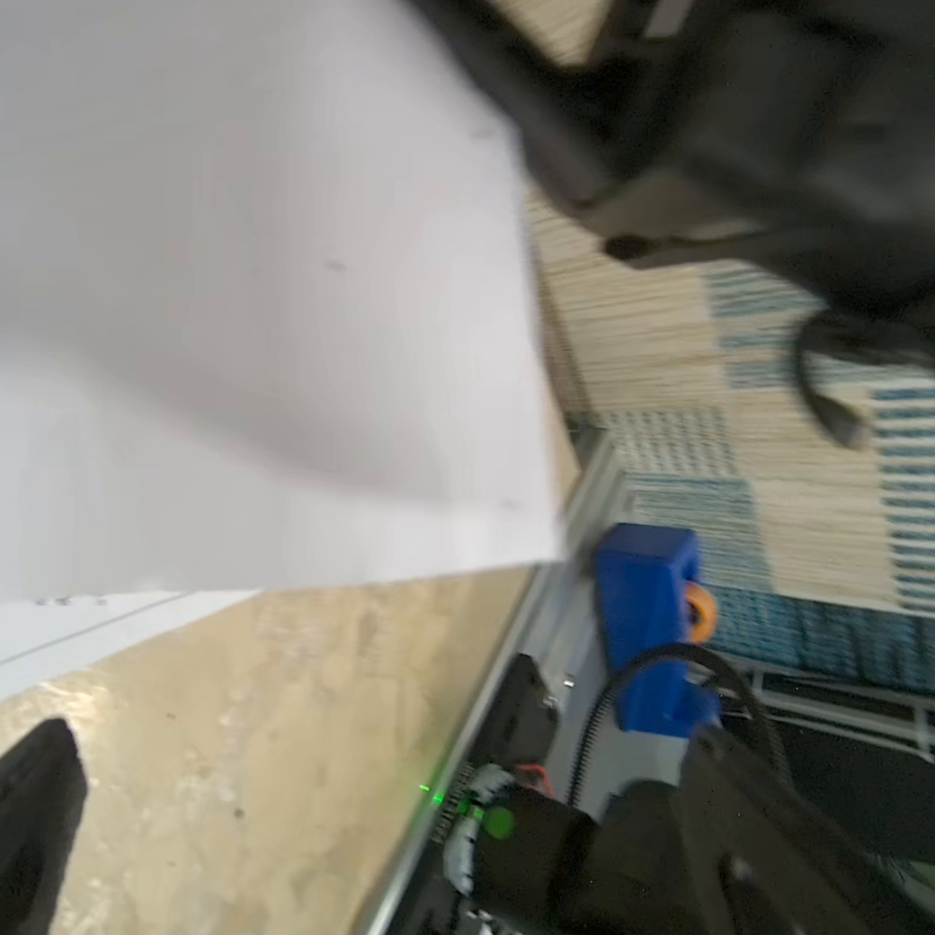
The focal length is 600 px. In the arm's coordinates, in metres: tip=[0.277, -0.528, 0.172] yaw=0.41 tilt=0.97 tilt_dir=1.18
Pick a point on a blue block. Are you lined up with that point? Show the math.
Blue block: at (648, 557)
Going straight down, the gripper lands at: (50, 635)
Error right in the picture ≈ 0.393 m
Error up in the picture ≈ 0.006 m
Picture right, in the arm's axes = (cos(yaw), sin(yaw)) = (cos(0.41), sin(0.41)) = (0.917, 0.399)
Picture up, in the arm's axes = (-sin(yaw), cos(yaw)) = (-0.399, 0.917)
Move = error right × picture right + error up × picture up = 0.393 × (0.917, 0.399) + 0.006 × (-0.399, 0.917) = (0.358, 0.162) m
Goal = tip + move = (0.277, -0.528) + (0.358, 0.162) = (0.635, -0.366) m
Length of the move = √(0.358² + 0.162²) = 0.393 m
Lined up (within 0.02 m)? 0.393 ≥ 0.02, so no
